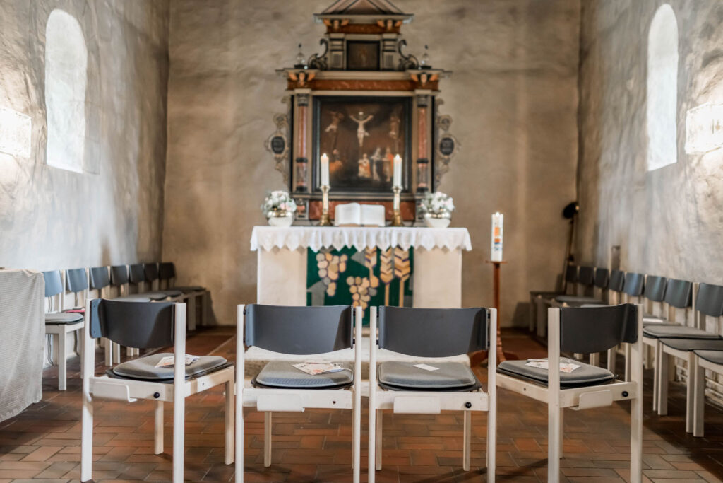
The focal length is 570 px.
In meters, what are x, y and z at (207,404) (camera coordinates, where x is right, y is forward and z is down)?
(-1.08, 3.97, 1.13)

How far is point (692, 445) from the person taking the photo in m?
3.22

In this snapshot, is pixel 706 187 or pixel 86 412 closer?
pixel 86 412

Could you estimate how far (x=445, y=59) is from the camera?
7863 millimetres

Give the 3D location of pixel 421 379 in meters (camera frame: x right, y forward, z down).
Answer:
(0.27, 2.53, 0.61)

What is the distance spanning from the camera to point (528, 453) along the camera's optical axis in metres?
3.09

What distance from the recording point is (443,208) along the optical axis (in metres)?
5.84

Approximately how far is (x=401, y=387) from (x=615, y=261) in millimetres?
4726

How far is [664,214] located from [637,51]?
73.2 inches

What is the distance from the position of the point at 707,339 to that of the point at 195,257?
6.13 m

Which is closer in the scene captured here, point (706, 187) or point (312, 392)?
point (312, 392)

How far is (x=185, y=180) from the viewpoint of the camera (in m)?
7.88

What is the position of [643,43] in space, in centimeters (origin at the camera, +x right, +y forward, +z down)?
(287, 580, -202)

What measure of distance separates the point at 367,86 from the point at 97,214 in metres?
3.60

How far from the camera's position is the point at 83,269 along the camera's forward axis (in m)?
5.45

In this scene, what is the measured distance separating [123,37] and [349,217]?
11.4ft

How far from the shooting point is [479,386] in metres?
2.61

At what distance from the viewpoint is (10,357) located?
321cm

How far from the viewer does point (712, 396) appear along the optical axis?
4.33 metres

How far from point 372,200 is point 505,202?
1.85 meters

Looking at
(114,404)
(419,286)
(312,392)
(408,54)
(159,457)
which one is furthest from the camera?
(408,54)

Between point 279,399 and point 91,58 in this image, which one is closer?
point 279,399

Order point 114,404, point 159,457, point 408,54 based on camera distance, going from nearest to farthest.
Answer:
point 159,457 < point 114,404 < point 408,54
